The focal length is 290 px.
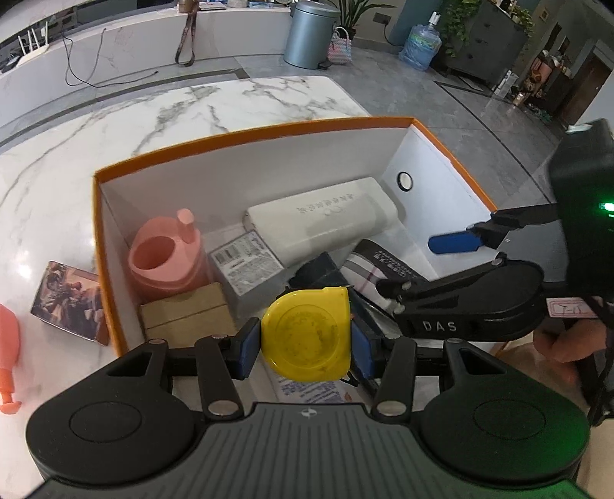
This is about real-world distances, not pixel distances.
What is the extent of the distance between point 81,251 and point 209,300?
0.594 feet

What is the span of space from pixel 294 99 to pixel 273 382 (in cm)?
43.5

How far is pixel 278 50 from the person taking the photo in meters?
1.425

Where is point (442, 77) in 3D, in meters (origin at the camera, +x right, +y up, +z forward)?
(1.239, 1.652, 2.050)

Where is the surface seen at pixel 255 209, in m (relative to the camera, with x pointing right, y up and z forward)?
(-0.049, 0.043, 0.258)

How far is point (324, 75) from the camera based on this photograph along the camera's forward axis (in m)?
1.395

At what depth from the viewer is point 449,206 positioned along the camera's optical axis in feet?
0.872

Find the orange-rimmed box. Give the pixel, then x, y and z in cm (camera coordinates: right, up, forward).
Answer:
(250,134), at (-4.2, 8.8, 19.2)

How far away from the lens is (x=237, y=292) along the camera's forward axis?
0.655 feet

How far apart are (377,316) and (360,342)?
0.473 ft

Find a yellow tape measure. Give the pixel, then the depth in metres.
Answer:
(307,335), 0.144 metres

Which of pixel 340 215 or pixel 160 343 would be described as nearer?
pixel 160 343

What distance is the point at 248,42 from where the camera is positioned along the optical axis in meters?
1.293

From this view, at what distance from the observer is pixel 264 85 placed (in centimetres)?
44.6

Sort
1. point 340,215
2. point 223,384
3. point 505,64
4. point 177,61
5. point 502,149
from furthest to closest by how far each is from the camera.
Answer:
point 505,64, point 502,149, point 177,61, point 340,215, point 223,384

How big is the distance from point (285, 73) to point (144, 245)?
1.504 metres

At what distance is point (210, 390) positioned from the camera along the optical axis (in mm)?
69

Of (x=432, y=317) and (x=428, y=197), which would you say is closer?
(x=432, y=317)

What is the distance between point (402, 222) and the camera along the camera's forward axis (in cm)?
33.6
